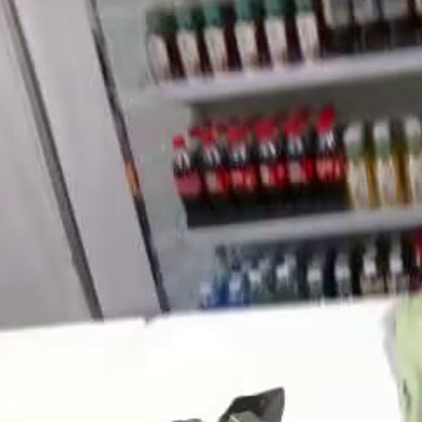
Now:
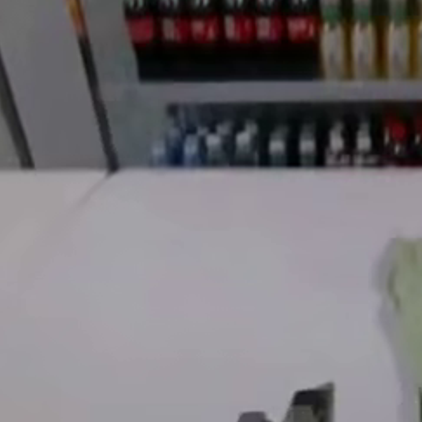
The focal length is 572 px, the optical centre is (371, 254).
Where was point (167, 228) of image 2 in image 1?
[196, 366]
